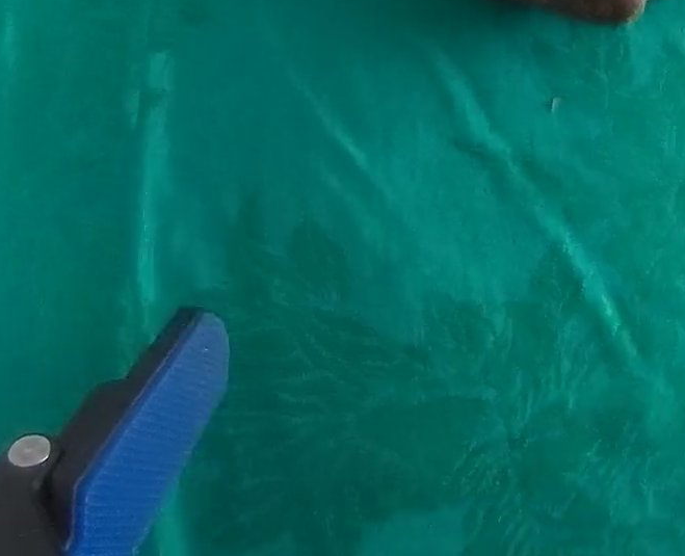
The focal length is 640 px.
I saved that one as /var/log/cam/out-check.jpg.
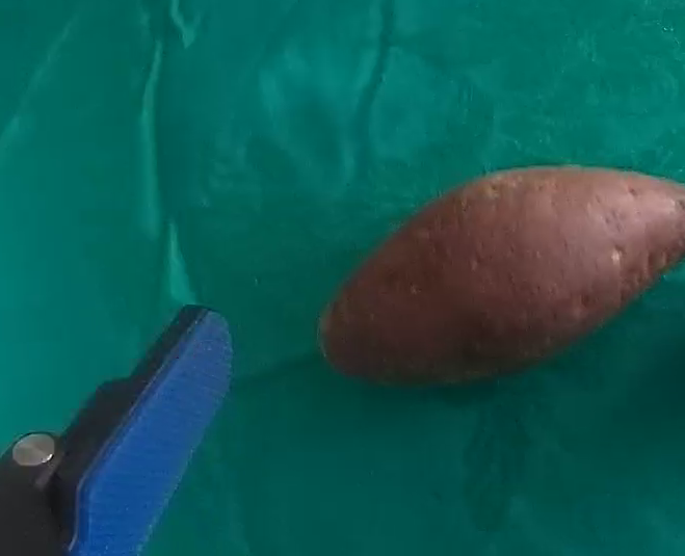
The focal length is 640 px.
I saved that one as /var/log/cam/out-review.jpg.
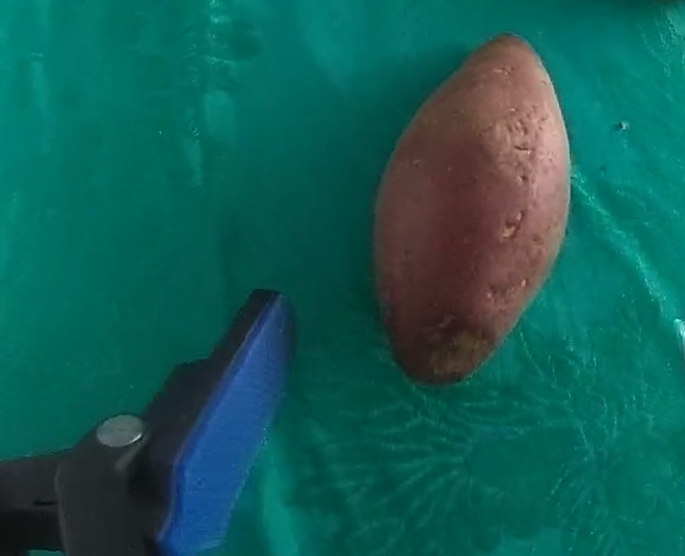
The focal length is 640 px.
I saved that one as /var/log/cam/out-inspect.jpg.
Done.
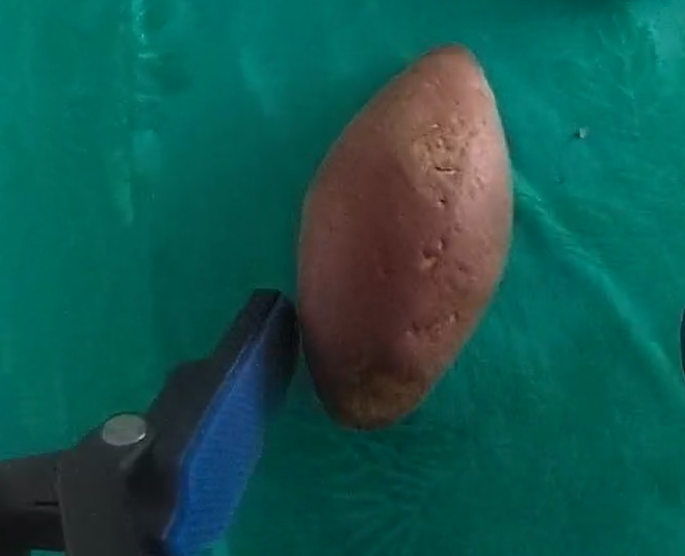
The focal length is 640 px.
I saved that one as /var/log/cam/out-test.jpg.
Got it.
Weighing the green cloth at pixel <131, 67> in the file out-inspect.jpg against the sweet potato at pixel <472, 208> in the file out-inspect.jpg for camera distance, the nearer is the sweet potato.
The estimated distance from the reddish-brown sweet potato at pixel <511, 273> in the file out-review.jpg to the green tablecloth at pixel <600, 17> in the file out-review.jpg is 9.4 centimetres.
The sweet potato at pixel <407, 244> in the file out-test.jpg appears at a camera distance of 10.7 centimetres.
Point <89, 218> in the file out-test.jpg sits 14.4 centimetres from the camera.
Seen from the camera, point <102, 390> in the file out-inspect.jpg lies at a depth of 14.0 centimetres.
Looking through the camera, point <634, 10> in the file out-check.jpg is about 14.7 centimetres away.
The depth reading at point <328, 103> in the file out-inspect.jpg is 15.4 centimetres.
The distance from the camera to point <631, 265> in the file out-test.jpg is 13.9 centimetres.
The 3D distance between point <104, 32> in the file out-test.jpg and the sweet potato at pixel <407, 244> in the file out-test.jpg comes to 10.6 centimetres.
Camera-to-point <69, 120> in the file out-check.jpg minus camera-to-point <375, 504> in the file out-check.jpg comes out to 2.3 centimetres.
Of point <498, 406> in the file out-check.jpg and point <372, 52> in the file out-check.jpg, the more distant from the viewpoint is point <372, 52> in the file out-check.jpg.
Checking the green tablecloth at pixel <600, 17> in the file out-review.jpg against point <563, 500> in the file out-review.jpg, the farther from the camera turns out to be the green tablecloth at pixel <600, 17> in the file out-review.jpg.
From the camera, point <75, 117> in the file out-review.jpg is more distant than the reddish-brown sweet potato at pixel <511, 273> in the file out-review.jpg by 9.0 centimetres.
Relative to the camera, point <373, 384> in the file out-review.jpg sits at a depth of 15.0 centimetres.
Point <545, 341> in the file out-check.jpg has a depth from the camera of 14.1 centimetres.
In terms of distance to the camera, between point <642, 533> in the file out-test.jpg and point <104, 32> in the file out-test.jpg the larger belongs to point <104, 32> in the file out-test.jpg.
